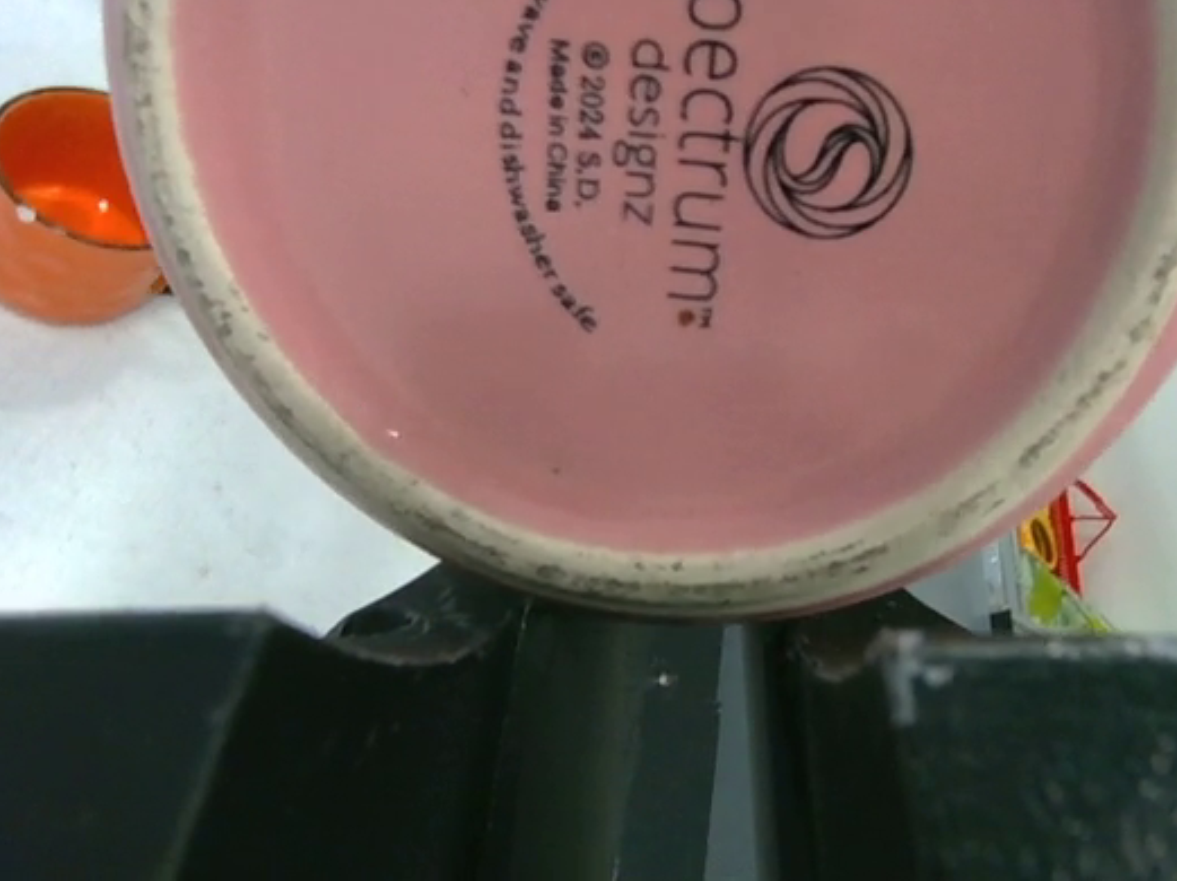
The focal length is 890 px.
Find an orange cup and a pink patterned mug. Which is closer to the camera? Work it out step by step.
Orange cup: at (73, 249), depth ≈ 39.0 cm
Pink patterned mug: at (696, 197), depth ≈ 7.3 cm
Compare the depths: 7.3 < 39.0
Closer: pink patterned mug
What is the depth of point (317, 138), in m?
0.075
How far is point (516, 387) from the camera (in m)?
0.078
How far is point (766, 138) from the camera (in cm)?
7.1
